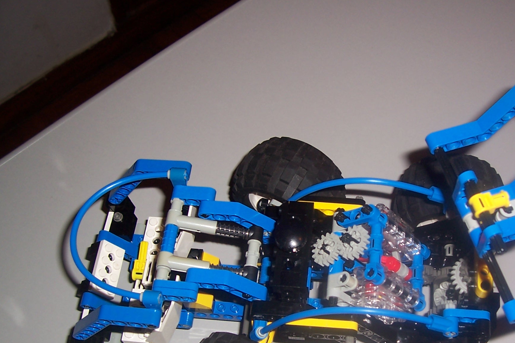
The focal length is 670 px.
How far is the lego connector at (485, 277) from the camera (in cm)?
34.9
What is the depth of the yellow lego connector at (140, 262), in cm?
39.4
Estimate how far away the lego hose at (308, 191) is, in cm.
36.3
